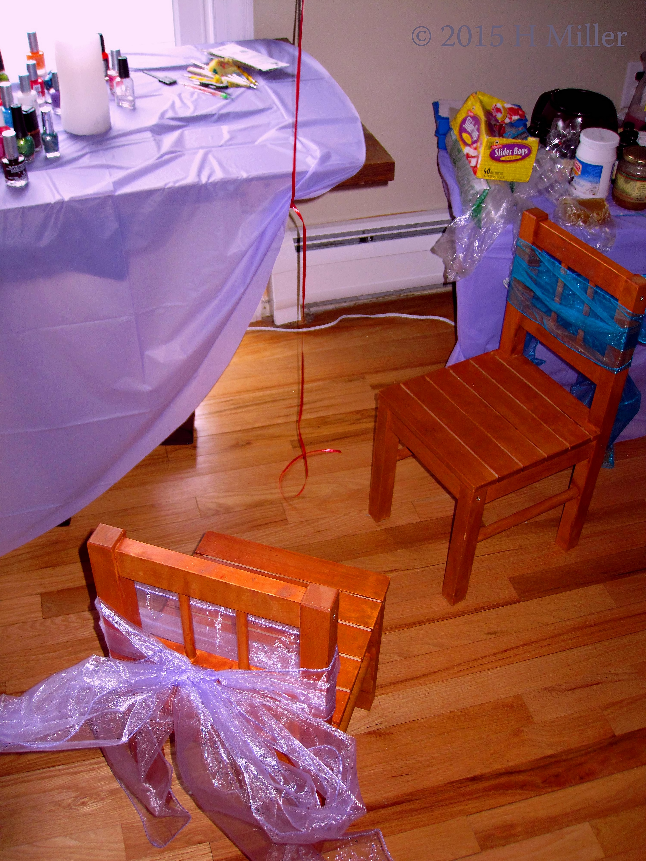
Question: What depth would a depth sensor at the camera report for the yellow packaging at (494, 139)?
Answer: 2.22 m

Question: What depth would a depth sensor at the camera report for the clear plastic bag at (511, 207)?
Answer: 2.26 m

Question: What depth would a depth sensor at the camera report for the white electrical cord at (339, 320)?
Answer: 2.84 m

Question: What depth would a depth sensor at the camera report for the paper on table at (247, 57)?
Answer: 2.27 m

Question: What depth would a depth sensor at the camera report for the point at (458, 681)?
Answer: 2.10 m

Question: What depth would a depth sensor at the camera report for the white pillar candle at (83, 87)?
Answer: 2.03 m

